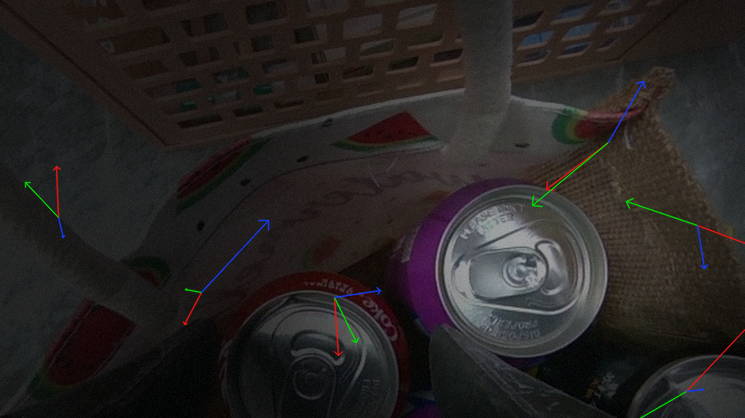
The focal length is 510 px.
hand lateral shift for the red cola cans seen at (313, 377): 5mm to the left.
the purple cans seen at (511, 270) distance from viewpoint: 157mm.
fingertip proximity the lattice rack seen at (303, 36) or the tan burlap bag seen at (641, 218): The tan burlap bag.
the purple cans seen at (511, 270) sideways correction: 55mm to the right.
